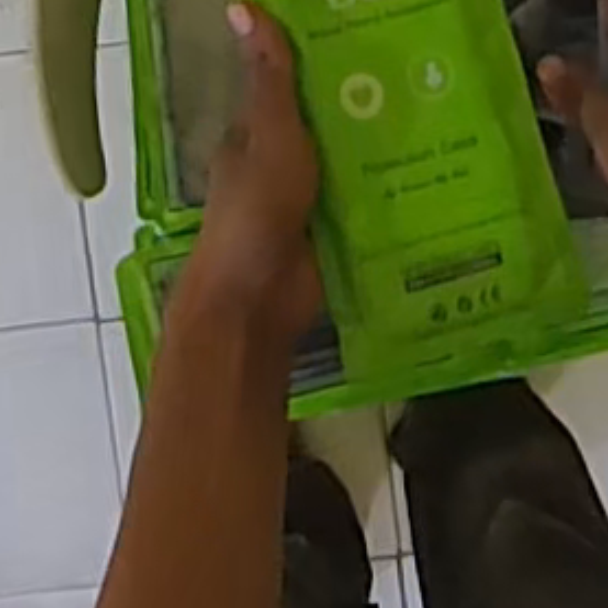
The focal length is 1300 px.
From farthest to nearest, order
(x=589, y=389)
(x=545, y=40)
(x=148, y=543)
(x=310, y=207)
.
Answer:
(x=589, y=389) → (x=545, y=40) → (x=310, y=207) → (x=148, y=543)

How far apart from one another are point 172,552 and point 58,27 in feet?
1.19

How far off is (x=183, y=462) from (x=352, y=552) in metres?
0.90

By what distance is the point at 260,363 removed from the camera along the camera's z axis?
530mm

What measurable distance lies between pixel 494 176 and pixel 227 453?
0.17 metres

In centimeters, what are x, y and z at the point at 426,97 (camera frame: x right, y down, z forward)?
(5.3, -9.0, 56.1)

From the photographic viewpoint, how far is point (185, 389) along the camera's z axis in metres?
0.52

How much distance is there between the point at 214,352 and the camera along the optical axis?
52.5 centimetres

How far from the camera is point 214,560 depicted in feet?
1.64

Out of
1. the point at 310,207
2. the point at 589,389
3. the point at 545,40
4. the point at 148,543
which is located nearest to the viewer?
the point at 148,543

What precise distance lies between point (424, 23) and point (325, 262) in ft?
0.37

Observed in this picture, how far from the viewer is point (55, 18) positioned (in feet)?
2.43

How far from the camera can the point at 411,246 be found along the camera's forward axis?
0.56m

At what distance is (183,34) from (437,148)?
0.785 feet

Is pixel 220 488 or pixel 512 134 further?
pixel 512 134

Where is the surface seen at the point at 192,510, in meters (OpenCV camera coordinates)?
(-0.043, 0.079, 0.505)

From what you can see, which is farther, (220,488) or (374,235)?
(374,235)

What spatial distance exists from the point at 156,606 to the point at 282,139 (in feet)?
0.63

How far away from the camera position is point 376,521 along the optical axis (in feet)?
4.81

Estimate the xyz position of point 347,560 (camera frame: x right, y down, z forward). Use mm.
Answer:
(46, 267, 1371)

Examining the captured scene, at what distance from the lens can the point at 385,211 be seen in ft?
1.84

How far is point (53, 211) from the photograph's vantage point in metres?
1.50
